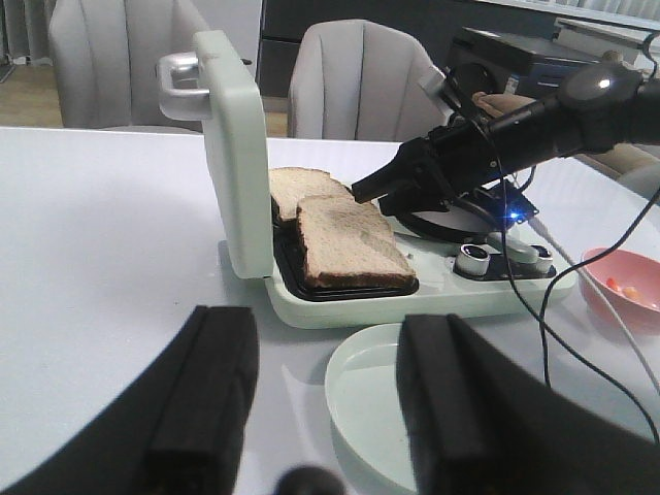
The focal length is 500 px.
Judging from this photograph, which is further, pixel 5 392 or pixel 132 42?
pixel 132 42

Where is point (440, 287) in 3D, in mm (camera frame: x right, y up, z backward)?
(109, -62, -502)

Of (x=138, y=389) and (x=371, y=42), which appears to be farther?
(x=371, y=42)

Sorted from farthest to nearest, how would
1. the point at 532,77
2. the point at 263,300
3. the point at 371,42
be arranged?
the point at 532,77, the point at 371,42, the point at 263,300

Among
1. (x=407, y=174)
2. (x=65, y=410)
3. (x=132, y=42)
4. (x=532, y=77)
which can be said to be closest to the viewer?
(x=65, y=410)

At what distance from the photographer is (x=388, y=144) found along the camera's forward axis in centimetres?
102.6

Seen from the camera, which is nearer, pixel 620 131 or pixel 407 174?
pixel 620 131

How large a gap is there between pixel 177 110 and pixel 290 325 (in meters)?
0.21

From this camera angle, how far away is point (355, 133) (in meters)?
1.51

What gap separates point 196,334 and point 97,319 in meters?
0.42

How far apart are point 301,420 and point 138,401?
352 millimetres

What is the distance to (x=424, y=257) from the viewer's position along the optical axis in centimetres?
54.8

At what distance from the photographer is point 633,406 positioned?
1.599 ft

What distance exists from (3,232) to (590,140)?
0.60m

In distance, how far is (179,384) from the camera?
81mm

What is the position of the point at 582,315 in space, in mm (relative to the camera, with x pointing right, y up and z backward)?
(299, -108, -607)

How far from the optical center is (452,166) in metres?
0.46

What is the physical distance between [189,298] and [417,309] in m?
0.23

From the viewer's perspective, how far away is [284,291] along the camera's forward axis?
451 mm

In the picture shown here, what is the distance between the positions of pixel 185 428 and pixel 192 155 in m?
0.80

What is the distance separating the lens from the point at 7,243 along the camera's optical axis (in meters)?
0.55

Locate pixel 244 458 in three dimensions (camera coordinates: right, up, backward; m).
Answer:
(-0.062, -0.170, -0.370)

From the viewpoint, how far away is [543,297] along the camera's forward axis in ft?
1.76
